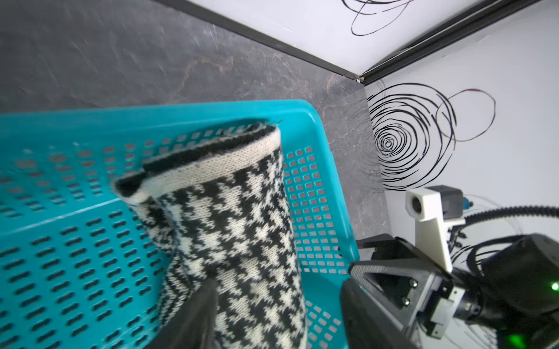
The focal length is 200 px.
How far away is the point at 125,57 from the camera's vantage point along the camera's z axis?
0.189 m

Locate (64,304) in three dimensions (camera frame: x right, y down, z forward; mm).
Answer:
(-161, 91, 147)

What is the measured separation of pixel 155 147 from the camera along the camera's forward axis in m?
0.135

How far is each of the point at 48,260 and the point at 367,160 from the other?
0.600m

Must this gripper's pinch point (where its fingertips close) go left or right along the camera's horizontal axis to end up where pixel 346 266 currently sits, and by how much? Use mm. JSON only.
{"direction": "right", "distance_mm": 86}

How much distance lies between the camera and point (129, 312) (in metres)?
0.172

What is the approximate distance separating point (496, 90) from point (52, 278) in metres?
0.813

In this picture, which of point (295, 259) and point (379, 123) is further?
point (379, 123)

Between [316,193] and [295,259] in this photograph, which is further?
[316,193]

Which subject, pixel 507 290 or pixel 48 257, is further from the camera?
pixel 507 290

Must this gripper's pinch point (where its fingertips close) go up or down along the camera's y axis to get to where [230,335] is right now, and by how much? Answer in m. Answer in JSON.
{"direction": "down", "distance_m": 0.063}

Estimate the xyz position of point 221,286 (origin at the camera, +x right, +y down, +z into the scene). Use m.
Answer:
(-0.042, 0.078, 0.147)

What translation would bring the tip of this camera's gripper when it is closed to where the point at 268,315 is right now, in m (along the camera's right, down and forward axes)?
(-0.007, 0.057, 0.064)

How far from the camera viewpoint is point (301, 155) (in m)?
0.249

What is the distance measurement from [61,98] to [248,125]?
0.150 m

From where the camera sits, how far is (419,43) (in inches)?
20.61

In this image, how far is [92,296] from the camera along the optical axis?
0.159m

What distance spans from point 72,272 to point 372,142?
0.659 m

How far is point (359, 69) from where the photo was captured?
600 mm

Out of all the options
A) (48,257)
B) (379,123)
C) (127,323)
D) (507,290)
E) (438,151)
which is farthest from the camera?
(379,123)

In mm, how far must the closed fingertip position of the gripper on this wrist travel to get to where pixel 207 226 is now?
69

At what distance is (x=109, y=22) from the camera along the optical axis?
18.3 centimetres

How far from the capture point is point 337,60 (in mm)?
517

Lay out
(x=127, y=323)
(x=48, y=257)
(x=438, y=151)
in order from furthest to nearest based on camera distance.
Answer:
(x=438, y=151), (x=127, y=323), (x=48, y=257)

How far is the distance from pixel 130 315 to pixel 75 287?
4.9 cm

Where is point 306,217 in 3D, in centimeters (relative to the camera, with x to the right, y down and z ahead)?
(3.9, 5.4, 26.6)

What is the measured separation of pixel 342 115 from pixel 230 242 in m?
0.435
